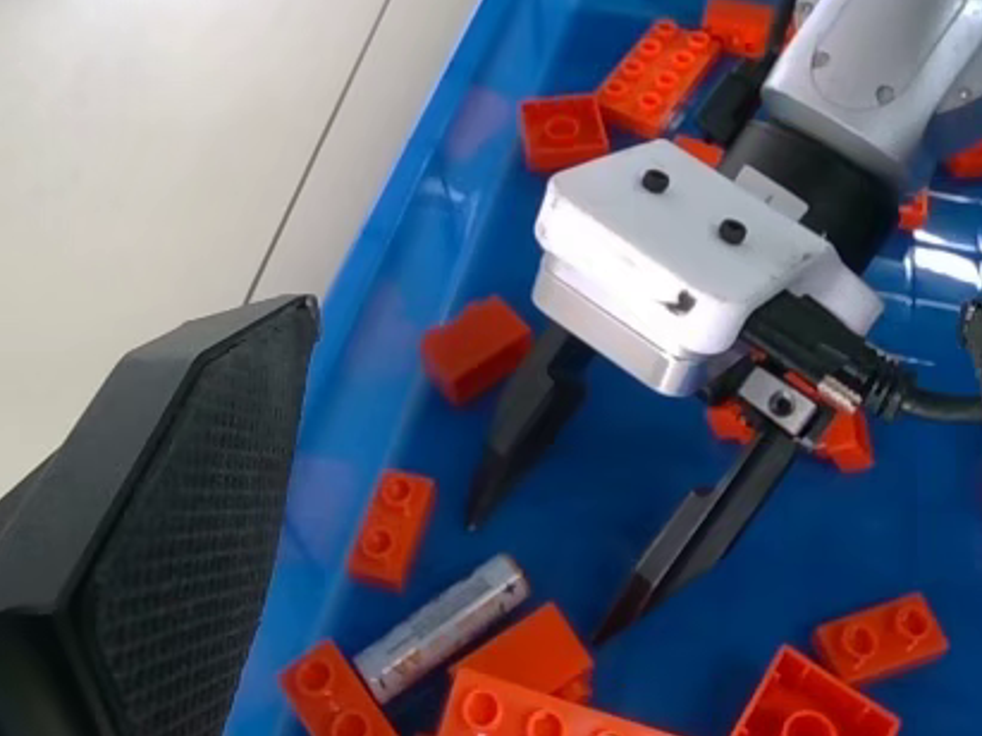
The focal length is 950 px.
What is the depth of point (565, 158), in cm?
33.6
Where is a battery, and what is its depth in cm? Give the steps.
Pixel: (440, 624)
Edges: (365, 684), (522, 570)
Apparent size = √((522 − 365)² + (684 − 570)²) = 194 px
Actual size ≈ 4.4 cm
Depth = focal length × actual size ÷ apparent size = 950 × 4.4 ÷ 194 = 21.5 cm
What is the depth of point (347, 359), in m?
0.227
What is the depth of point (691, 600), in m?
0.240
